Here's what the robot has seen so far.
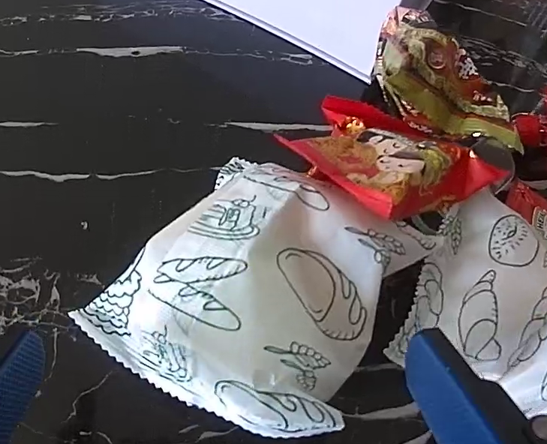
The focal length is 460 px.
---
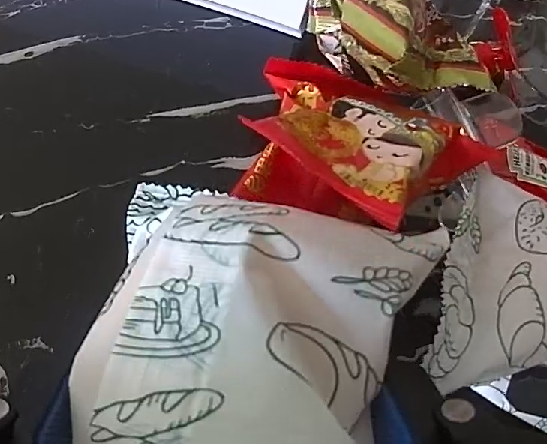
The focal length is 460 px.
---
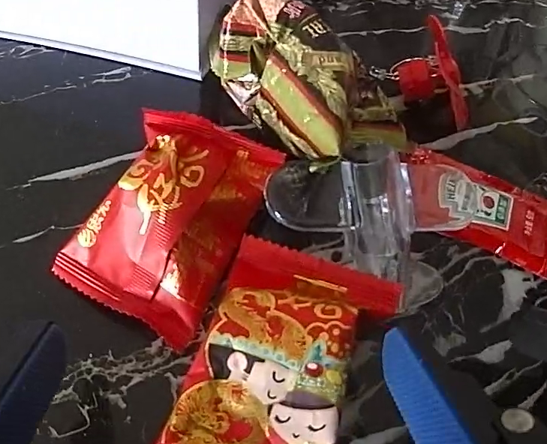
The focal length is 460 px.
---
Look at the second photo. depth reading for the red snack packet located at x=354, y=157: 0.116 m
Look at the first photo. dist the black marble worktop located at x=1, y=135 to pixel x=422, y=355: 0.194 m
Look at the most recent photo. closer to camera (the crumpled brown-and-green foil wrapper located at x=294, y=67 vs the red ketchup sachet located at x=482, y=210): the crumpled brown-and-green foil wrapper
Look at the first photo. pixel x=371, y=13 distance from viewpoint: 0.214 m
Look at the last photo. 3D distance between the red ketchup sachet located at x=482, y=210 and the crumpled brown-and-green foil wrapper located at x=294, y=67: 0.094 m
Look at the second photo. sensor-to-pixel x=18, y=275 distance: 0.132 m
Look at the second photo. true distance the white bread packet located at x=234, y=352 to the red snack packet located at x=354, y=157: 0.060 m
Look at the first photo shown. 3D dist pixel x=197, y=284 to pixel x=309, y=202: 0.043 m
